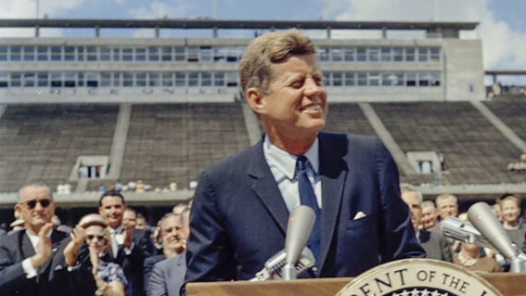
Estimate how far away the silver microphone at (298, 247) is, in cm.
168.2
